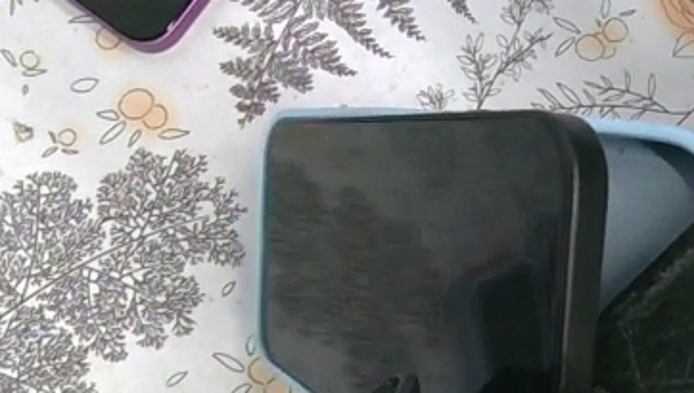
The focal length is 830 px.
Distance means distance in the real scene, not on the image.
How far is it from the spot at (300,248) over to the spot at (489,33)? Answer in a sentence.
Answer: I get 0.117 m.
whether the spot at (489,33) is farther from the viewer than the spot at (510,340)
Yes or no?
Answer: Yes
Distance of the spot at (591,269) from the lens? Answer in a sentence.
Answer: It's roughly 0.125 m from the lens.
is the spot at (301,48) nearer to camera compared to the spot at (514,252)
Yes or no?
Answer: No
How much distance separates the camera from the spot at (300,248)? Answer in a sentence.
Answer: It's about 0.201 m away.
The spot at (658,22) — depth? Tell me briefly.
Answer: Approximately 0.270 m.
